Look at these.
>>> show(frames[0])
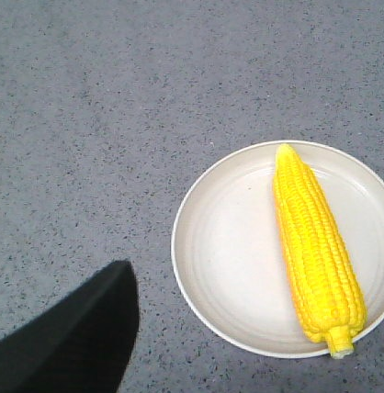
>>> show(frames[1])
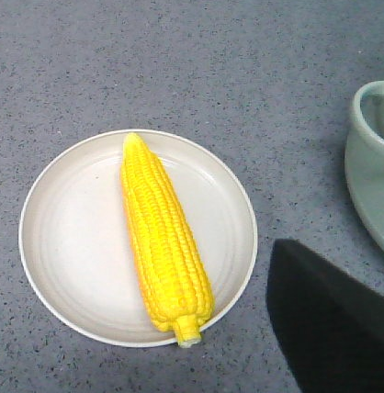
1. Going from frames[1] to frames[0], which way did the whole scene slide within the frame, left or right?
right
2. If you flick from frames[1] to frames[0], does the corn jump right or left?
right
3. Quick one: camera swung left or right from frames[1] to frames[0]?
left
